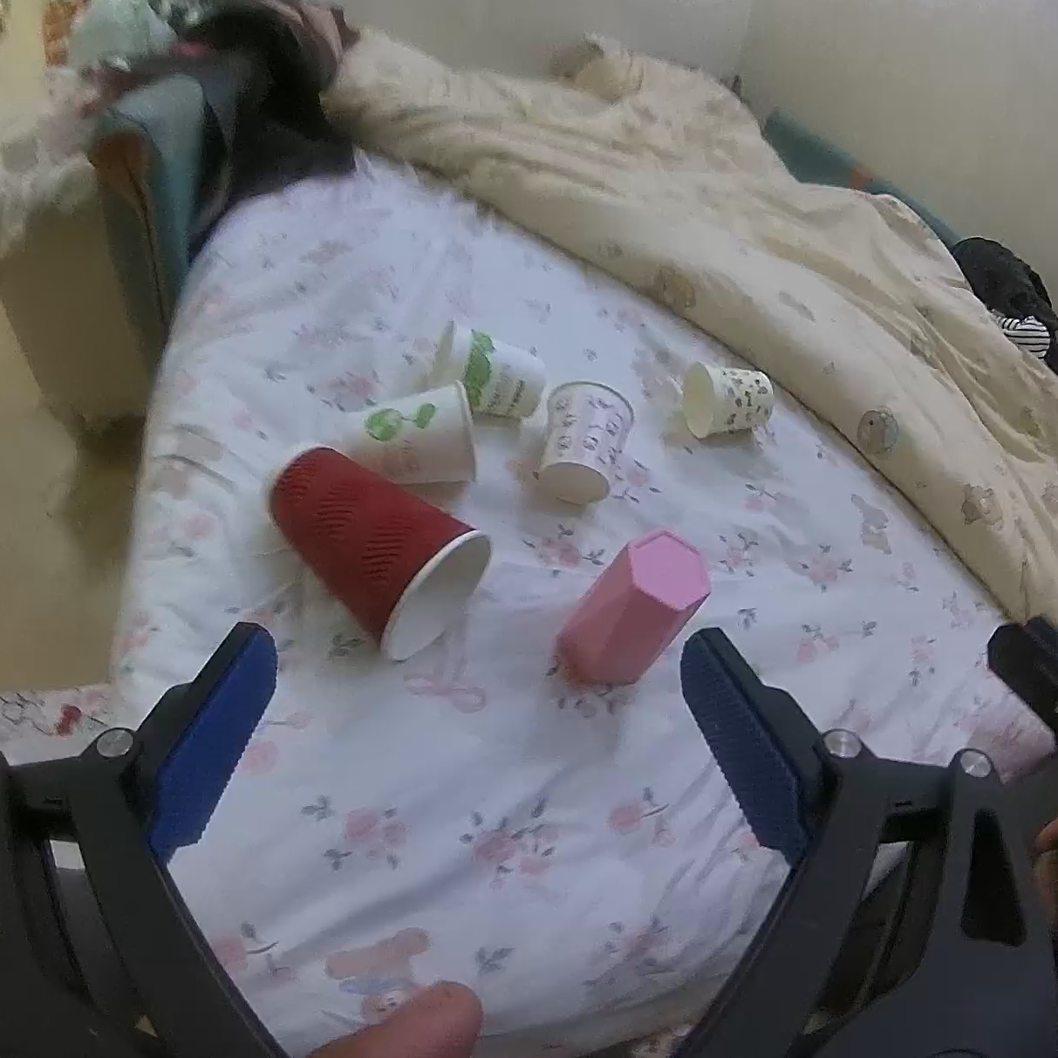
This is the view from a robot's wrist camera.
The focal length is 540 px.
Q: The length of the red paper cup at <403, 563> is what?
(A) 14 centimeters
(B) 26 centimeters
(C) 4 centimeters
(D) 7 centimeters
A: A
Q: Give me the width of the red paper cup at <403, 563>, please.
(A) 67 centimeters
(B) 15 centimeters
(C) 31 centimeters
(D) 7 centimeters
A: D
Q: Need depth of the red paper cup at <403, 563> from the camera.
(A) 26 centimeters
(B) 12 centimeters
A: A
Q: Please compute the straight-line distance between the pink hexagonal cup at <655, 583> and the red paper cup at <403, 563>.
(A) 24 centimeters
(B) 13 centimeters
A: B
